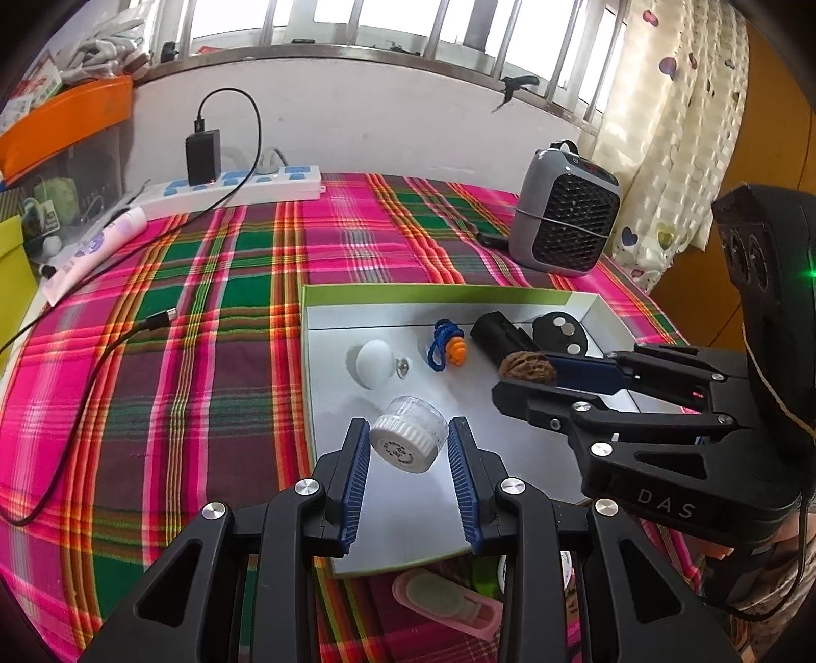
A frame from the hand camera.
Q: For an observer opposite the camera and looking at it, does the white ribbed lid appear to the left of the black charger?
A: yes
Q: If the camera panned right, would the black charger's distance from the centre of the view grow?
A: yes
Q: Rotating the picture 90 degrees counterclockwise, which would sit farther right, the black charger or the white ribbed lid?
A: the white ribbed lid
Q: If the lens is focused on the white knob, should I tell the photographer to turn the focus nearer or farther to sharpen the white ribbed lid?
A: nearer
